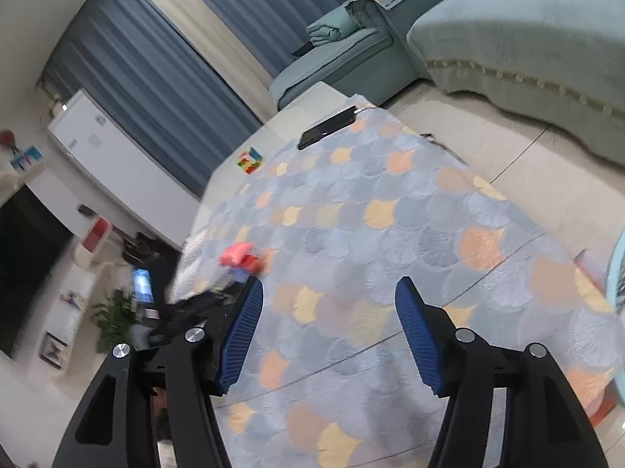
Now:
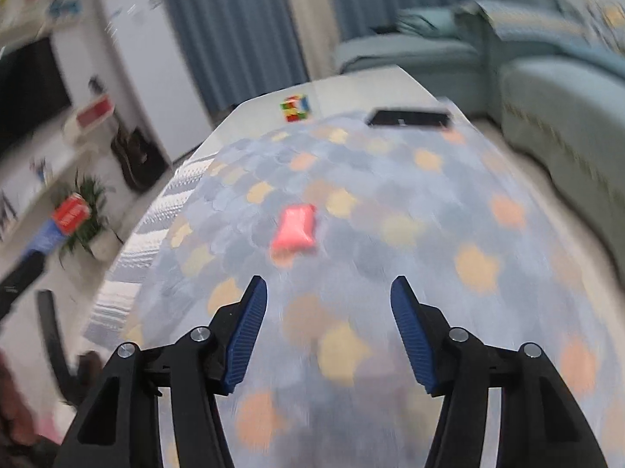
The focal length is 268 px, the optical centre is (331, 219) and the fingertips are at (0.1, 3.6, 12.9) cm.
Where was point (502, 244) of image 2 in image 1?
[397, 191]
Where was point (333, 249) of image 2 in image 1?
[292, 247]
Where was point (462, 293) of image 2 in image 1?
[374, 238]
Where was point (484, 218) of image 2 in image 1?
[381, 177]
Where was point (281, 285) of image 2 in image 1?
[268, 283]
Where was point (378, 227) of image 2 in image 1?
[314, 219]
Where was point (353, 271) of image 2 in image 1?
[305, 254]
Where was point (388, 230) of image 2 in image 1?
[320, 218]
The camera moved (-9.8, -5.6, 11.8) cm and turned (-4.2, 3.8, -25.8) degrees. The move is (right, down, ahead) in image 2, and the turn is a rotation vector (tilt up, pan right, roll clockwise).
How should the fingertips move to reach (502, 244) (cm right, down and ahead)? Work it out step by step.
In image 1: (397, 191)
Lens distortion: too large to triangulate
Depth by eye ≈ 23.4 cm
Right of the camera ≈ 17.6 cm
Down from the camera ≈ 2.6 cm
From the fingertips = (right, down, depth) − fingertips = (17.6, 2.6, 23.4) − (0.1, 3.6, 12.9) = (17.5, -1.0, 10.5) cm
Between the fingers? no
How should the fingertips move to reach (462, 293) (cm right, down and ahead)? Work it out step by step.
In image 1: (374, 238)
Lens distortion: too large to triangulate
Depth by eye ≈ 21.1 cm
Right of the camera ≈ 11.6 cm
Down from the camera ≈ 6.6 cm
From the fingertips = (right, down, depth) − fingertips = (11.6, 6.6, 21.1) − (0.1, 3.6, 12.9) = (11.5, 3.0, 8.2) cm
Between the fingers? no
